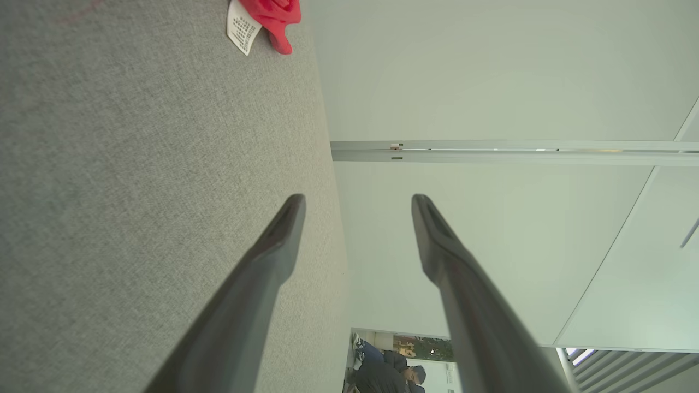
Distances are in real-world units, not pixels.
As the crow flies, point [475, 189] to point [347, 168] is 41.5 centimetres.
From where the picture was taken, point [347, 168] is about 88.4 centimetres away.
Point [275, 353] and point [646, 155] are 100.3 centimetres apart.
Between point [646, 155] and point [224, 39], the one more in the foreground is point [224, 39].
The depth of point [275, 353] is 27.4 centimetres.
